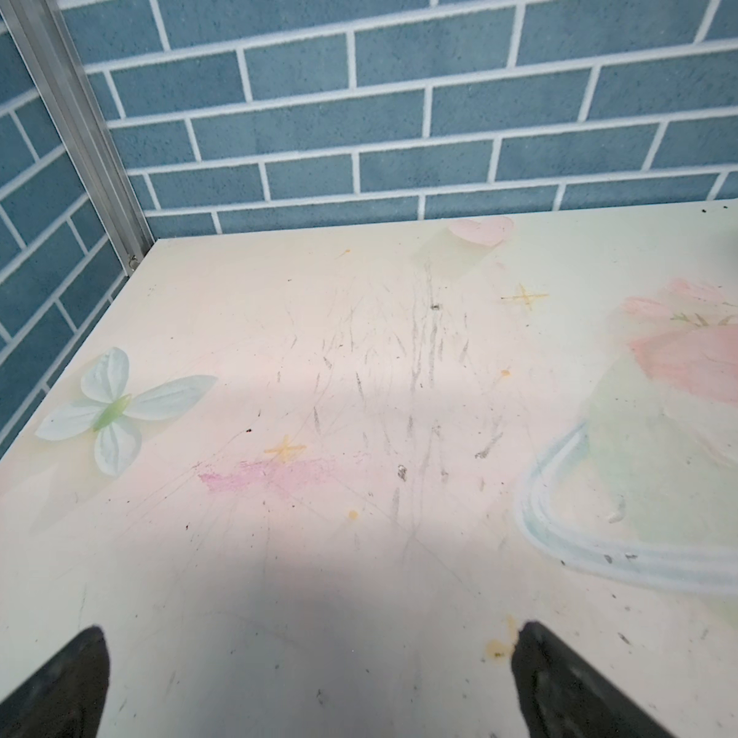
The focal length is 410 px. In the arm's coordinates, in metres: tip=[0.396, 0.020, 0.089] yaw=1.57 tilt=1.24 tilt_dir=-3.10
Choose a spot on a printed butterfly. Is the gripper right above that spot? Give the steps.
Printed butterfly: at (117, 408)
Where the gripper would land: (331, 716)
Gap right in the picture: about -0.138 m
Gap up in the picture: about 0.165 m
Picture right, in the arm's axes = (cos(yaw), sin(yaw)) = (cos(1.57), sin(1.57)) = (0.001, 1.000)
Picture up, in the arm's axes = (-sin(yaw), cos(yaw)) = (-1.000, 0.001)
Move = gap right * picture right + gap up * picture up = -0.138 * (0.001, 1.000) + 0.165 * (-1.000, 0.001) = (-0.165, -0.138) m
New position = tip + move = (0.396, 0.020) + (-0.165, -0.138) = (0.231, -0.118) m
Length of the move = sqrt((-0.165)^2 + (-0.138)^2) = 0.215 m
Lined up (within 0.02 m)? 0.215 >= 0.02, so no
